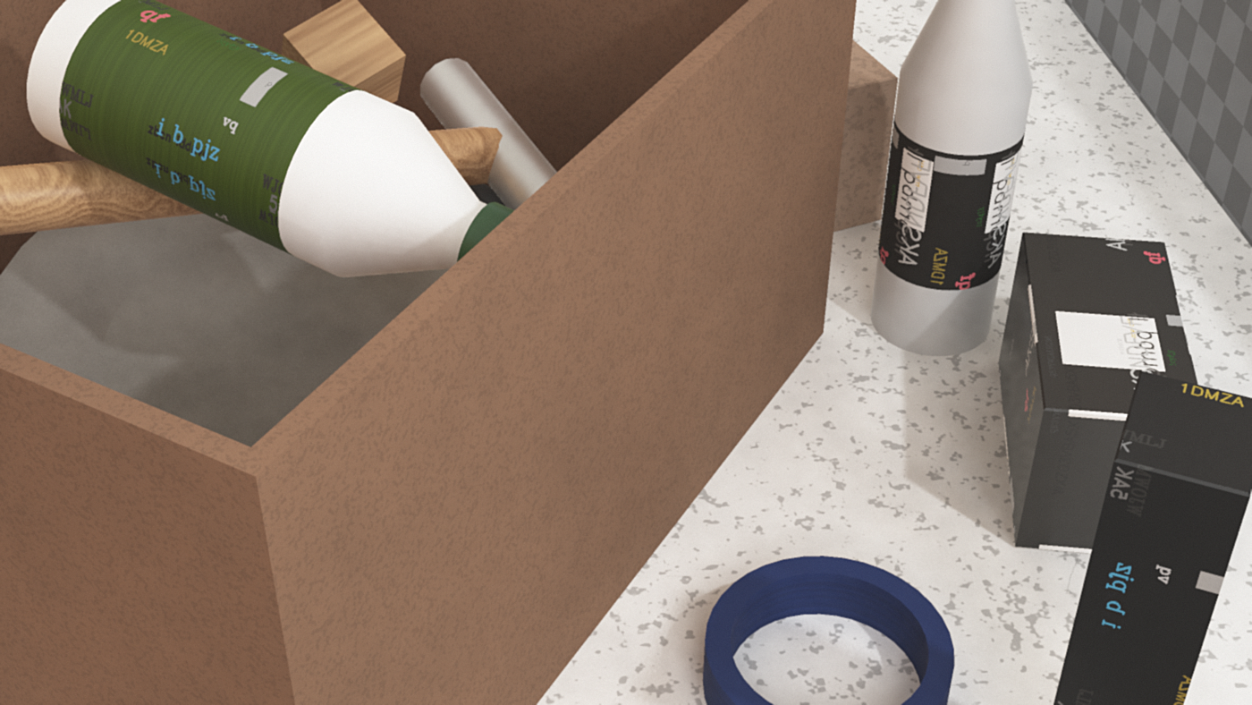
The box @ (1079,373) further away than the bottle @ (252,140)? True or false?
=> true
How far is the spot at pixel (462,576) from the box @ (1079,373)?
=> 28.4 centimeters
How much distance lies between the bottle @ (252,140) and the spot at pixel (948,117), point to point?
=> 32.1 centimeters
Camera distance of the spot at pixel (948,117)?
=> 75.0 centimeters
